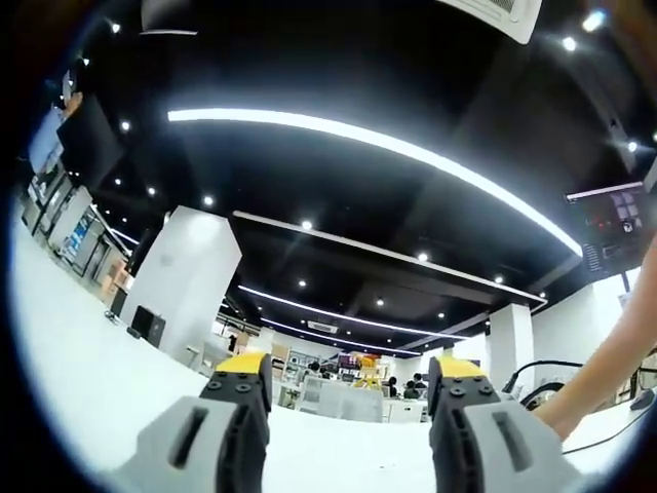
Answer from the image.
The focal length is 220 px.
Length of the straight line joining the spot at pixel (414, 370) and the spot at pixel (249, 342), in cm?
471.6 cm
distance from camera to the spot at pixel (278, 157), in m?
2.476 m
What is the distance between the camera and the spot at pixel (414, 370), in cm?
505.4 cm
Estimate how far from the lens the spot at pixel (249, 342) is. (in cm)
205.2 cm
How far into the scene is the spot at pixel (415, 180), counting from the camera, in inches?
94.1 in
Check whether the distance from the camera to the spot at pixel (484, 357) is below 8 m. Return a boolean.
true
